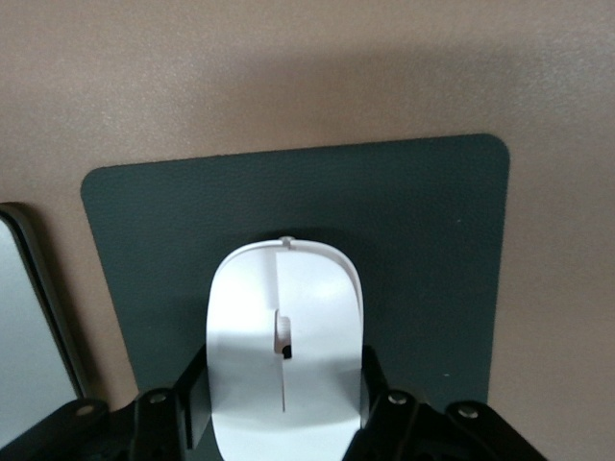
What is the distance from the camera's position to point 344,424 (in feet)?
0.438

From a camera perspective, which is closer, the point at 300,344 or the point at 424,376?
the point at 300,344

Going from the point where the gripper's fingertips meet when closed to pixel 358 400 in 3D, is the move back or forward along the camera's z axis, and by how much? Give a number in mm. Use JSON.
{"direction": "back", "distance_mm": 33}

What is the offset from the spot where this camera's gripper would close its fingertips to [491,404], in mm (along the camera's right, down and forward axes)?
(97, 19, 12)

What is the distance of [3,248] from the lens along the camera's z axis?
133 mm

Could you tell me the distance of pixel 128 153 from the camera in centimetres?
13.4

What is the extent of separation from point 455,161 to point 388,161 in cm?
2.5

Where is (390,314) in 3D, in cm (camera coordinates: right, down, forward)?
(3.4, 3.4, 15.9)

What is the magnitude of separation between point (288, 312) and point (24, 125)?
0.114m

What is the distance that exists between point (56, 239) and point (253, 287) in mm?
85

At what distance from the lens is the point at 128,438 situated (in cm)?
10.3

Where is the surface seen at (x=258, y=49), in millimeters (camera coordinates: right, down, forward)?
(-18, -62, 124)

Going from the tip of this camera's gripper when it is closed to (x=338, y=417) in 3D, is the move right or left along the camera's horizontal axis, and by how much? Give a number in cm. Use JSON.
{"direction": "right", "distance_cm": 2.0}

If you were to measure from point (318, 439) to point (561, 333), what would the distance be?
11.7cm

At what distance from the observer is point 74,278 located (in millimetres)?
150

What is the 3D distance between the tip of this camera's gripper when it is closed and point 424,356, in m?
0.062

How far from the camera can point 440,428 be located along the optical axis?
0.107 metres

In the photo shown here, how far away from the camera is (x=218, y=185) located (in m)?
0.139

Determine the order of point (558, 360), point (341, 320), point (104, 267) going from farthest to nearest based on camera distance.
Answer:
point (558, 360), point (104, 267), point (341, 320)

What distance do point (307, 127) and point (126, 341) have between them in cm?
11.9

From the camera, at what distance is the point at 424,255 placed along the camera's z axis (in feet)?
0.493

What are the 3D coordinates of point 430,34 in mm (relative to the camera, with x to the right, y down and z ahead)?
(40, -67, 123)

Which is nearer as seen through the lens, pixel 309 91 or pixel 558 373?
pixel 309 91

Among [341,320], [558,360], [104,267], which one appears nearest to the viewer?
[341,320]

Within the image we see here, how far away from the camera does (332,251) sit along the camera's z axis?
0.128 metres

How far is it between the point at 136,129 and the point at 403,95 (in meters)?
0.095

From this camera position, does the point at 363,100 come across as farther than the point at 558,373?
No
